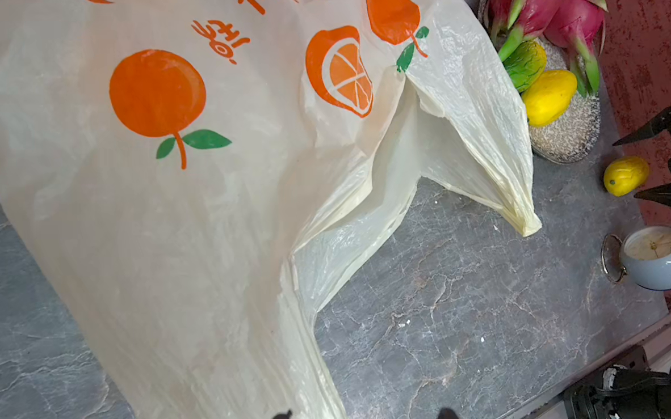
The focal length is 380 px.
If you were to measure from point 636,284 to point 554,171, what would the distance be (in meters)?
0.234

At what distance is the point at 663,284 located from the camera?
1.602ft

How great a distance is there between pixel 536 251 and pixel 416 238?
19.8 cm

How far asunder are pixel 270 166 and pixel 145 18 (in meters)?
0.096

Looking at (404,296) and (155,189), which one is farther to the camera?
(404,296)

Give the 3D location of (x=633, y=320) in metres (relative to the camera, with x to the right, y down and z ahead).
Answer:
(0.458, 0.160, 0.549)

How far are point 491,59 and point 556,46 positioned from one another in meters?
0.379

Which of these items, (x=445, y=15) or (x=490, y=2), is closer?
(x=445, y=15)

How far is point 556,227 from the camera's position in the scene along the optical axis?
50.3 centimetres

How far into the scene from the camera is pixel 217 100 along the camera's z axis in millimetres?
198

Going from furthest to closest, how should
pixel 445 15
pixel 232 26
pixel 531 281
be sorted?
1. pixel 531 281
2. pixel 445 15
3. pixel 232 26

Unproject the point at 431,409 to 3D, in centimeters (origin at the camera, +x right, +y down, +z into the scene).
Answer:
(9.2, 17.8, 35.4)

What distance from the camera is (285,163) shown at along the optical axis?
187 mm

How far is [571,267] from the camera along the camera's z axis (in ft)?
1.645

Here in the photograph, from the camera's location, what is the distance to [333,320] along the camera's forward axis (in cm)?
32.8

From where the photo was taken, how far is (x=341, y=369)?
0.322m

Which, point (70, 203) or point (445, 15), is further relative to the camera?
point (445, 15)

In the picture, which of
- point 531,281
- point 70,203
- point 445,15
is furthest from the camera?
point 531,281

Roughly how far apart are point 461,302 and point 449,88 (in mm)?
224

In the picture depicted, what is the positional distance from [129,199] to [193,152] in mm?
34

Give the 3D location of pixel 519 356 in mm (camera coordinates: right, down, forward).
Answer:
(212, 158, 421)

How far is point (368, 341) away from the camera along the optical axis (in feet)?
1.113

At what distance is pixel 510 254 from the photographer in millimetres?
449
